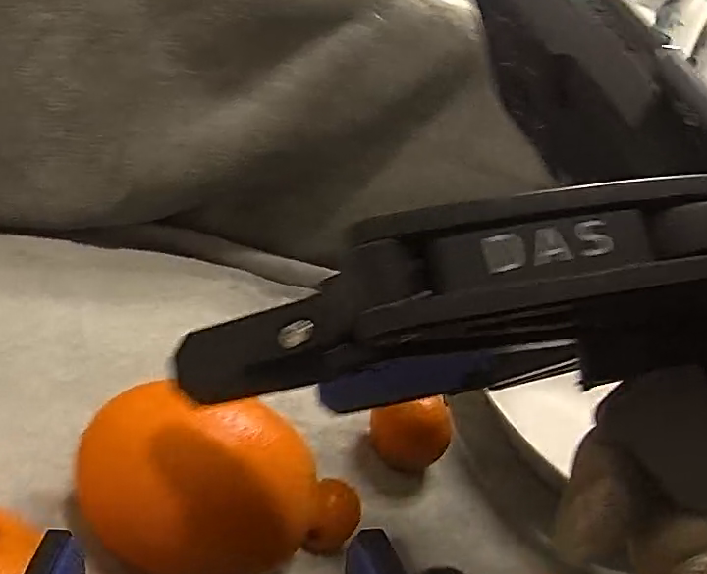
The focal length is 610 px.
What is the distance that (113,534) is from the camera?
5.88 inches

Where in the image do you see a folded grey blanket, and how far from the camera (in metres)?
[148, 68], 0.288 metres

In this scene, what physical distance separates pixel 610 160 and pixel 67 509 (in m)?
0.186

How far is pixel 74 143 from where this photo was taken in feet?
0.954

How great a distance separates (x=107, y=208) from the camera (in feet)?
1.012

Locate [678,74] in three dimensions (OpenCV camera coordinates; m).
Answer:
(0.072, -0.048, 0.112)

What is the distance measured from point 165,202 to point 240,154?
1.96 inches

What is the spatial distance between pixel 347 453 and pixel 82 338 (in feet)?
0.417

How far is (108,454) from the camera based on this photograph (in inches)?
6.01

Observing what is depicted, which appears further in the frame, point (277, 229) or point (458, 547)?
point (277, 229)

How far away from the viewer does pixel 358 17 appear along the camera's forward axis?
0.996ft

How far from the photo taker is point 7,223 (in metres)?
0.296

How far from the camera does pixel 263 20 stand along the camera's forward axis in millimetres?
287

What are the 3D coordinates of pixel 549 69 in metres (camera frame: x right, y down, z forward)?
(0.046, -0.050, 0.127)

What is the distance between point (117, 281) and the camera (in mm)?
294

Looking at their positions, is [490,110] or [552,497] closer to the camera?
[552,497]

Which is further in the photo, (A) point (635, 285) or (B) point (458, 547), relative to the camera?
(B) point (458, 547)

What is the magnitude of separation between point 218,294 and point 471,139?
0.179 metres
